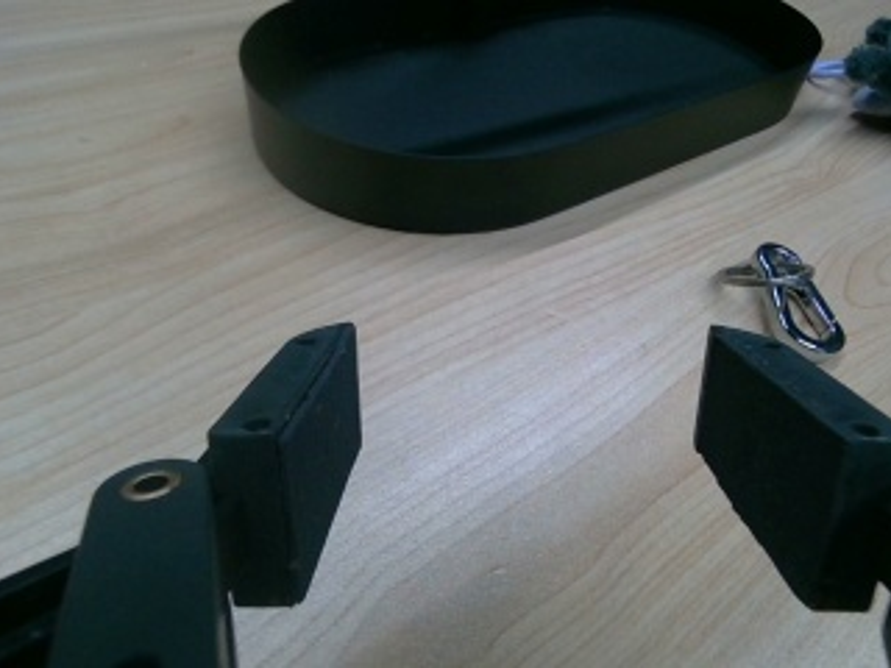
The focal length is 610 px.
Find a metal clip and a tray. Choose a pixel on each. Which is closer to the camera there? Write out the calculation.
Metal clip: at (775, 271), depth ≈ 20.1 cm
Tray: at (455, 118), depth ≈ 26.8 cm
Comparison: 20.1 < 26.8
Closer: metal clip
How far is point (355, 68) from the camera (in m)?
0.290
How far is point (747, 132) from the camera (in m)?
0.280
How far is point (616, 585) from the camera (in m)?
0.135
